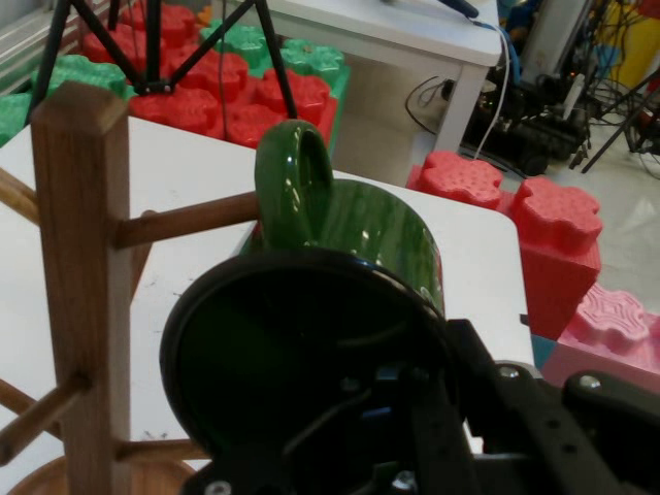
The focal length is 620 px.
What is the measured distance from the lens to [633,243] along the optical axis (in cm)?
194.4

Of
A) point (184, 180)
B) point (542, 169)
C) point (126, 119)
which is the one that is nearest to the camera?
point (126, 119)

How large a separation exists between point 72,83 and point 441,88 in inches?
96.12

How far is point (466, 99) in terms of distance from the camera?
129.0 centimetres

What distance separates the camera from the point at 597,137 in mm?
2459

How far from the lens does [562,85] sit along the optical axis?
2.165 meters

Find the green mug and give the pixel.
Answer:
(360, 222)

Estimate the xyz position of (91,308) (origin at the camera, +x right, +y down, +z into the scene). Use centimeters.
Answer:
(-8.3, 2.2, 21.9)

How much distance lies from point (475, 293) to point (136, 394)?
34.9 centimetres

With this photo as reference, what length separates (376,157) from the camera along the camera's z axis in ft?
6.568

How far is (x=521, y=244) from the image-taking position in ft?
2.928

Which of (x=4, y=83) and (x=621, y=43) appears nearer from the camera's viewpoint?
(x=4, y=83)

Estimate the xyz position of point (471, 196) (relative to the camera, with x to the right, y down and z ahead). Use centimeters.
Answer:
(19.8, -7.1, 87.8)

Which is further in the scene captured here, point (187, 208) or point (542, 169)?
point (542, 169)

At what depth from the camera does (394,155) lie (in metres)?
2.024

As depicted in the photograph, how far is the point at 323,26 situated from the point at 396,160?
82.9 cm

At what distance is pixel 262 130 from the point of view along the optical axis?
3.163ft

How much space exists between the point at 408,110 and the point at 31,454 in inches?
79.60

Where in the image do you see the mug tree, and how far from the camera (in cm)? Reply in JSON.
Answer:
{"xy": [77, 258], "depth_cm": 20.5}
